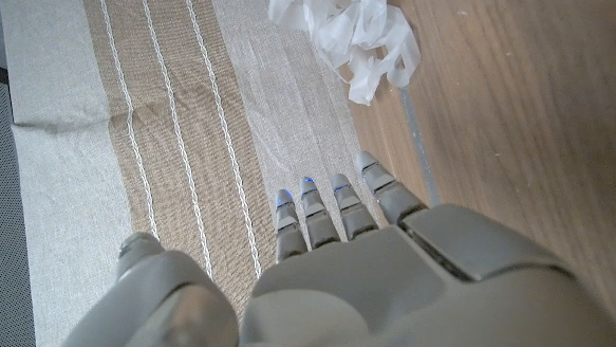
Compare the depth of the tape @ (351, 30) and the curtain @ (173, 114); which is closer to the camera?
The tape.

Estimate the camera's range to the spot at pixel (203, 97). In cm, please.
Approximately 54.4 cm.

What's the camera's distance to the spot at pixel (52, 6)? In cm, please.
Approximately 59.9 cm.

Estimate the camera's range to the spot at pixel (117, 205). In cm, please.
Approximately 52.5 cm.

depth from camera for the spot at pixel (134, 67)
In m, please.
Approximately 0.568 m.

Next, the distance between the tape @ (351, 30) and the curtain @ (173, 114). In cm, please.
Approximately 47.3 cm.

